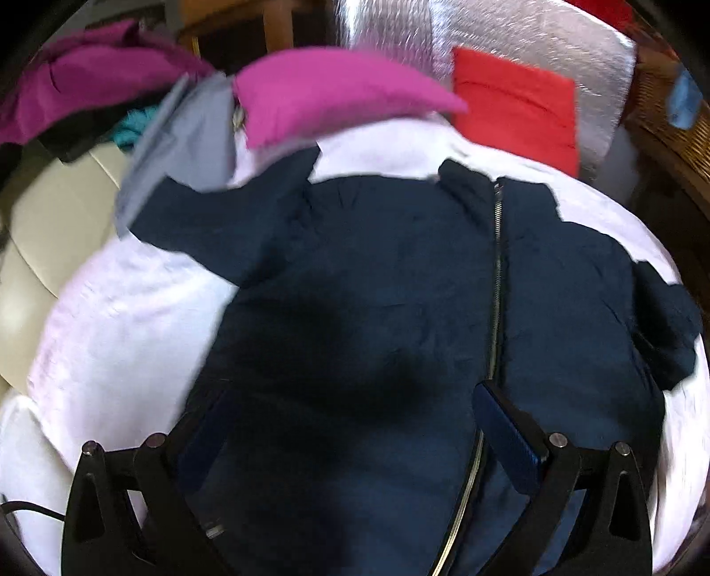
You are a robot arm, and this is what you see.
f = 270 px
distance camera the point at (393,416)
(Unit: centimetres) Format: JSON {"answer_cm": 17.4}
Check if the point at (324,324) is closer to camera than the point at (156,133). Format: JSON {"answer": true}
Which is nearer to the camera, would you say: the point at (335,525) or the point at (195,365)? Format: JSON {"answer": "point at (335,525)"}
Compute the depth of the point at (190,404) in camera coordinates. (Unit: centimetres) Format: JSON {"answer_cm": 18.1}
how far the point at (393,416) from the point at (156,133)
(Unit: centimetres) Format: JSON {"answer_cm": 63.2}
